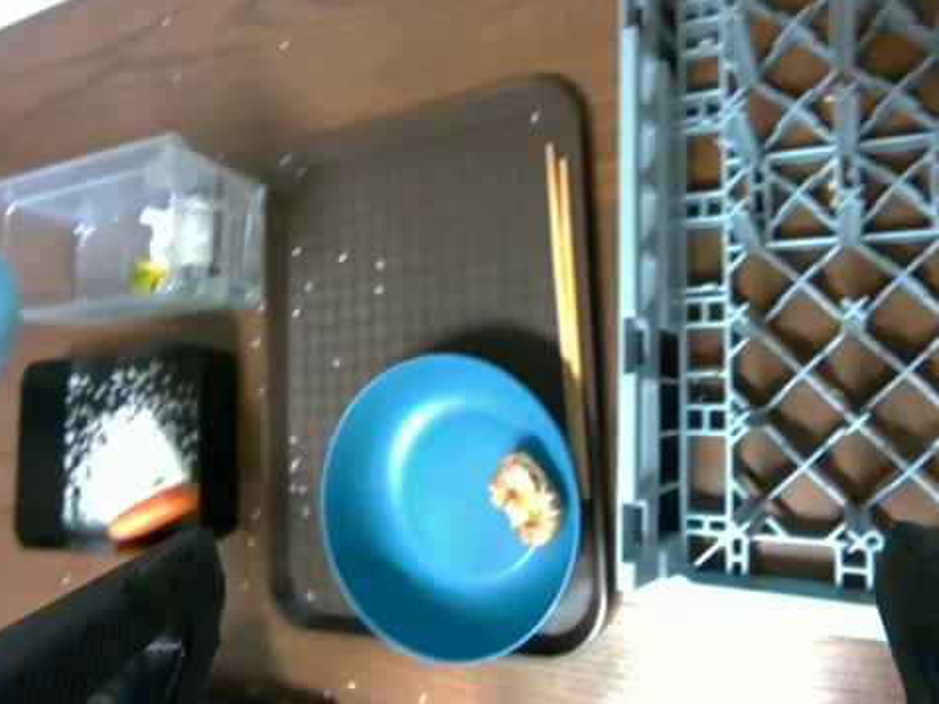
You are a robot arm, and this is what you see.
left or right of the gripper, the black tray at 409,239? left
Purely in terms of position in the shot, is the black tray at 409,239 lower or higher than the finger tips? higher
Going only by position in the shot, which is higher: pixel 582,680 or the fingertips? the fingertips
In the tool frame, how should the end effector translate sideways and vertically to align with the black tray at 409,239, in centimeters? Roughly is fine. left by 12 centimeters, down by 6 centimeters
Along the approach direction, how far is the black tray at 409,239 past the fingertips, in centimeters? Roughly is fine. roughly 43 centimeters
